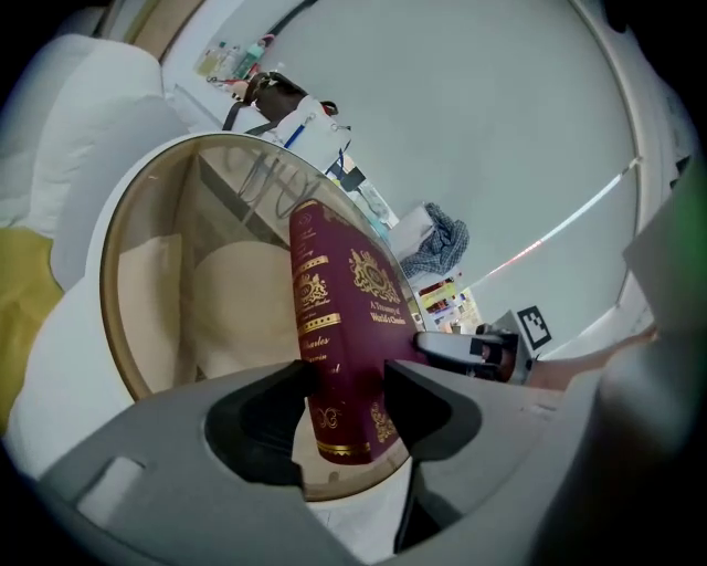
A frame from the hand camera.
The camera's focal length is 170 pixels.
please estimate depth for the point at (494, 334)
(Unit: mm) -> 165 mm
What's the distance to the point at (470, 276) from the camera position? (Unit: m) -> 0.837 m
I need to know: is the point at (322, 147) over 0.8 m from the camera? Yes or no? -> no
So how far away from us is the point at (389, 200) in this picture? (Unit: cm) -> 70.8 cm
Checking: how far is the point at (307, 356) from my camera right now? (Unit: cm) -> 9.9 cm
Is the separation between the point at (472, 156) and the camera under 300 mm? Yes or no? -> no
